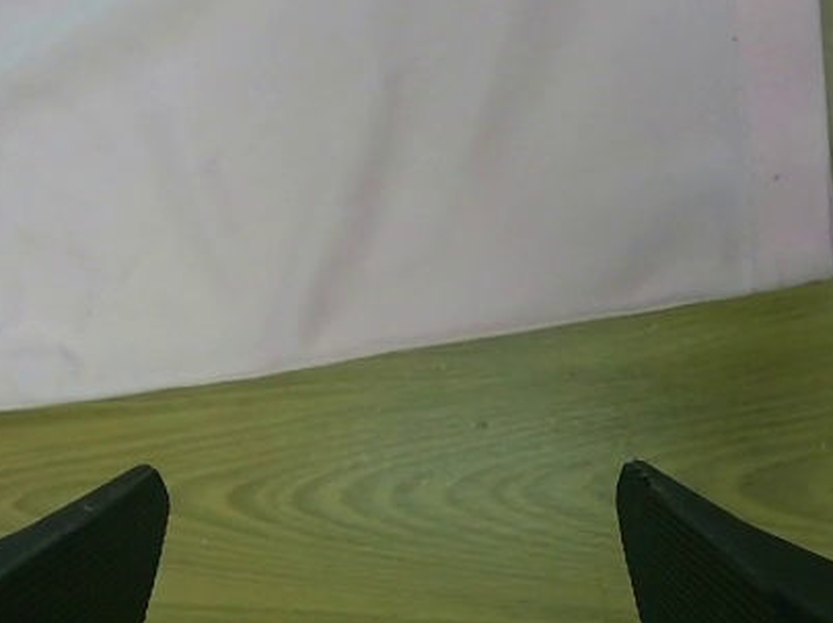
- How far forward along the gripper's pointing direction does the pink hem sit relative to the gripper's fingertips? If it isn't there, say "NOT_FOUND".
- 8.7 cm or so.
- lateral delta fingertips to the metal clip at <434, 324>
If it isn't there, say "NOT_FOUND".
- NOT_FOUND
